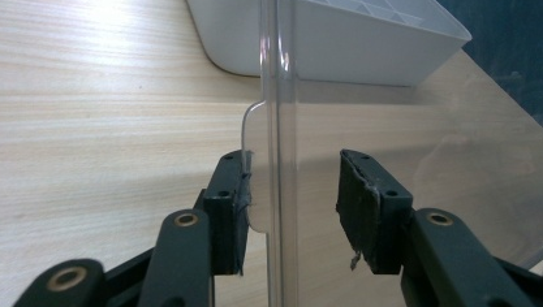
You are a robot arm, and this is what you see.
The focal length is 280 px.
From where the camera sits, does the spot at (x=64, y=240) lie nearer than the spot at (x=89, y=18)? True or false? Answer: True.
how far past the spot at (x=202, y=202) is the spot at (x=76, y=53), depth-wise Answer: 11.3 centimetres.
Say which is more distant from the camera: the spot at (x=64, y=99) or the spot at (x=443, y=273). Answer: The spot at (x=64, y=99).
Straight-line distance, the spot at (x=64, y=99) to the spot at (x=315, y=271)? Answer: 18.3 centimetres.
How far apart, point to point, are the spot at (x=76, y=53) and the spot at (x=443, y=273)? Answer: 23.6 centimetres.
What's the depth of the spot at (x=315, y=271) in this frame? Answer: 16.7 centimetres.
